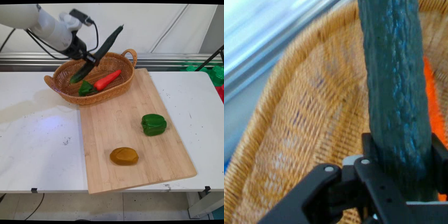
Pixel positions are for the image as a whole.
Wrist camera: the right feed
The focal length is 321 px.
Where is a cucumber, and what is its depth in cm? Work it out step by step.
Pixel: (393, 75)
Edges: (367, 85), (425, 80)
Apparent size = sqrt((425 - 367)^2 + (85 - 80)^2) = 58 px
Real size ≈ 2.8 cm
Depth = focal length * real size / apparent size = 321 * 2.8 / 58 = 15.5 cm
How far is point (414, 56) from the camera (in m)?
0.152
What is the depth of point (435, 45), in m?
0.340
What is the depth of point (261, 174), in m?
0.295
